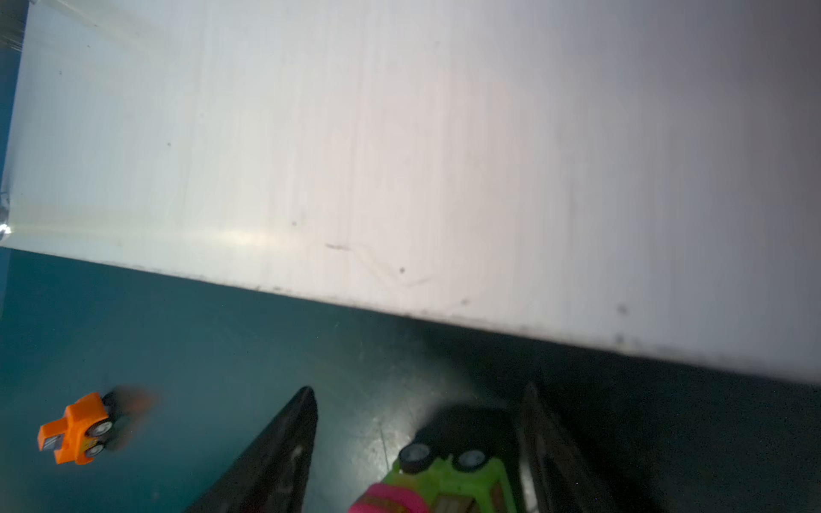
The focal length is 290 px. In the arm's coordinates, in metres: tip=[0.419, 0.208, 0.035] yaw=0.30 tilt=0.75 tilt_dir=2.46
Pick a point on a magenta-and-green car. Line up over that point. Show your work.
Magenta-and-green car: at (448, 480)
Spot straight below the gripper: (435, 378)
Error right in the image ≈ 0.011 m
Error up in the image ≈ -0.023 m
Image right, in the arm's axes = (cos(yaw), sin(yaw)) = (cos(0.30), sin(0.30)) = (0.955, 0.296)
Image up, in the arm's axes = (-sin(yaw), cos(yaw)) = (-0.296, 0.955)
Move = error right × image right + error up × image up = 0.011 × (0.955, 0.296) + (-0.023) × (-0.296, 0.955) = (0.017, -0.019) m
Target = tip + move = (0.419, 0.208) + (0.017, -0.019) = (0.436, 0.189) m
Distance to move = √(0.017² + (-0.019)²) = 0.025 m
Lined up already (within 0.02 m)? 0.025 ≥ 0.02, so no
